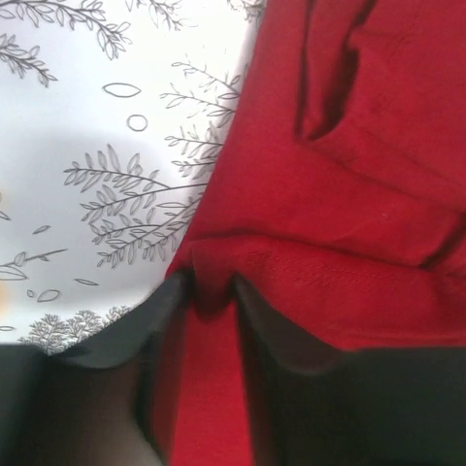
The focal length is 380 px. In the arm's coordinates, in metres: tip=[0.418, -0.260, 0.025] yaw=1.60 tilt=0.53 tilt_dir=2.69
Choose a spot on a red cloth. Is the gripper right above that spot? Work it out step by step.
Red cloth: pixel (366, 198)
Spot straight below the gripper: (207, 282)
Gap right in the picture ~ 0.066 m
Gap up in the picture ~ 0.029 m
Picture right, in the arm's axes = (cos(yaw), sin(yaw)) = (cos(1.60), sin(1.60)) = (-0.029, 1.000)
Picture up, in the arm's axes = (-sin(yaw), cos(yaw)) = (-1.000, -0.029)
Move = gap right * picture right + gap up * picture up = 0.066 * (-0.029, 1.000) + 0.029 * (-1.000, -0.029) = (-0.031, 0.065) m
New position = tip + move = (0.418, -0.260) + (-0.031, 0.065) = (0.387, -0.195) m
Distance to move = sqrt((-0.031)**2 + 0.065**2) = 0.072 m
Lined up (within 0.02 m)? 0.072 >= 0.02, so no
